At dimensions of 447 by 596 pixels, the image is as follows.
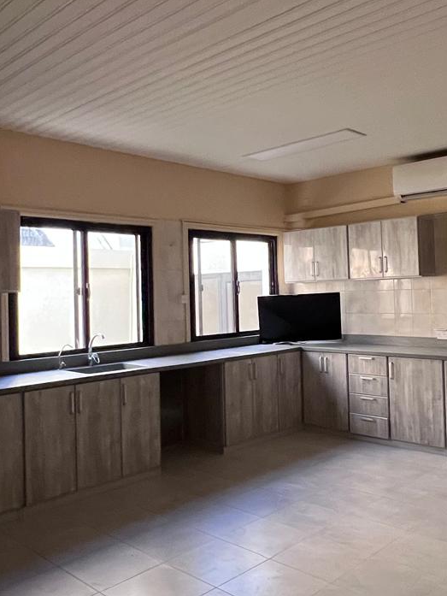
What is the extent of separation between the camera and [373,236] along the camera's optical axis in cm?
575

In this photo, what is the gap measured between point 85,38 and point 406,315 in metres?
4.11

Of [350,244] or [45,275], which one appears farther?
[350,244]

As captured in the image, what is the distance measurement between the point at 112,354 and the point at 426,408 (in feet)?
9.10

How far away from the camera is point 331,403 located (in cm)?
580

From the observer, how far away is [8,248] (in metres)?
4.27

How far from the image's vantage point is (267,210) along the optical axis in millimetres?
6670

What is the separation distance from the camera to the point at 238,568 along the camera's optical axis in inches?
122

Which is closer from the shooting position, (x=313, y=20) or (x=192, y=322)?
(x=313, y=20)

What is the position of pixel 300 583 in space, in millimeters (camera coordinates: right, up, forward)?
(385, -1407, 2930)

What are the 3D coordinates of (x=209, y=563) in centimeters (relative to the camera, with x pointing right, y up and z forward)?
(-7, -141, 317)

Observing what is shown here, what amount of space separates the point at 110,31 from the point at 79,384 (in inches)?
95.8

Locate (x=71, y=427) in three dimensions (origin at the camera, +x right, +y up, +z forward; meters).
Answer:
(-1.07, -0.91, 4.20)

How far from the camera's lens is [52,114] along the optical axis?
4130 mm

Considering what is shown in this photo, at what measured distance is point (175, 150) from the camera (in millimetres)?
5260

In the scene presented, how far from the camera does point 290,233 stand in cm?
661

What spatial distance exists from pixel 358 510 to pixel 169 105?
2.97 m

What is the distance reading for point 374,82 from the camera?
3.60m

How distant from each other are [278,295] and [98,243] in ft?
7.54

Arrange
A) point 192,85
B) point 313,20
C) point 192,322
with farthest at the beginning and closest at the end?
point 192,322
point 192,85
point 313,20

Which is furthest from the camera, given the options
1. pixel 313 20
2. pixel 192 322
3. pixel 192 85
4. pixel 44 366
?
pixel 192 322

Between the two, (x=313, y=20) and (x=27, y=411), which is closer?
(x=313, y=20)

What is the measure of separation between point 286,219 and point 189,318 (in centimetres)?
185
